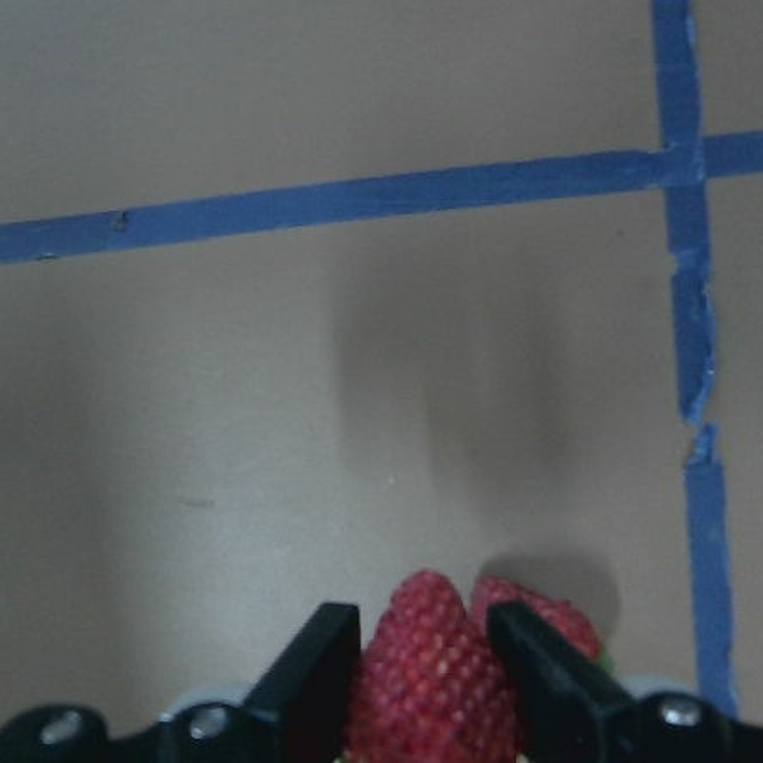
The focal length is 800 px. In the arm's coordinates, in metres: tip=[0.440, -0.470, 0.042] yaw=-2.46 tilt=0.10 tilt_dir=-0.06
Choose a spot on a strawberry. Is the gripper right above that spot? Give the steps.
Strawberry: pixel (432, 698)
Going straight down, the gripper lands at: (420, 639)
Offset right in the image: about 0.003 m
Offset up in the image: about 0.002 m
Image right, in the arm's axes = (cos(yaw), sin(yaw)) = (cos(-2.46), sin(-2.46)) = (-0.777, -0.630)
Image up, in the arm's axes = (-sin(yaw), cos(yaw)) = (0.630, -0.777)
Move = offset right * image right + offset up * image up = 0.003 * (-0.777, -0.630) + 0.002 * (0.630, -0.777) = (-0.001, -0.003) m
Goal = tip + move = (0.440, -0.470) + (-0.001, -0.003) = (0.439, -0.473) m
Distance to move = sqrt((-0.001)^2 + (-0.003)^2) = 0.003 m
Lined up (within 0.02 m)? 0.003 < 0.02, so yes
